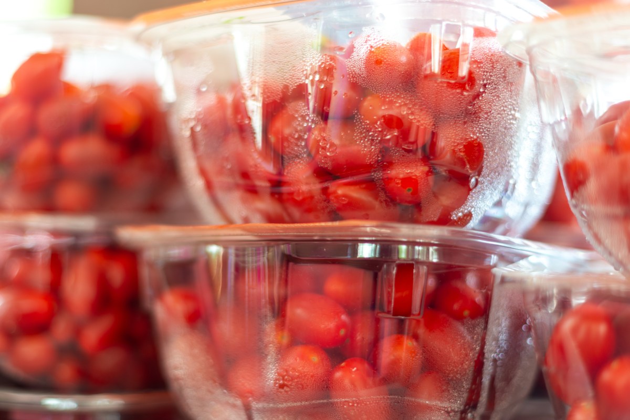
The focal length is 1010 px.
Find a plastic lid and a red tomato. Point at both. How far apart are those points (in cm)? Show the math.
Plastic lid: at (334, 235), depth ~ 33.3 cm
Red tomato: at (578, 351), depth ~ 31.6 cm
Offset in the image plane ~ 8.4 cm
Depth offset = 33.3 - 31.6 = 1.7 cm
Straight-line distance = sqrt(offset in the image plane**2 + depth offset**2) = sqrt(8.4**2 + 1.7**2) = 8.6 cm
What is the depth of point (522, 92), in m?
0.36
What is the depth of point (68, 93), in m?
0.44
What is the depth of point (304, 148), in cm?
34.8
